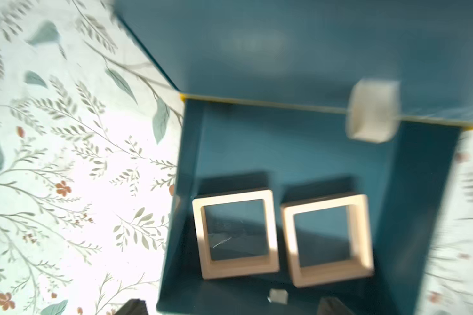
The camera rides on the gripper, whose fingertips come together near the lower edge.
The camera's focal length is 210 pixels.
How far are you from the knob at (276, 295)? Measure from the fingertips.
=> approx 10.0 cm
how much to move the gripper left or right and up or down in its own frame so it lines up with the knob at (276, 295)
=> 3.3 cm to the right, then 7.1 cm down
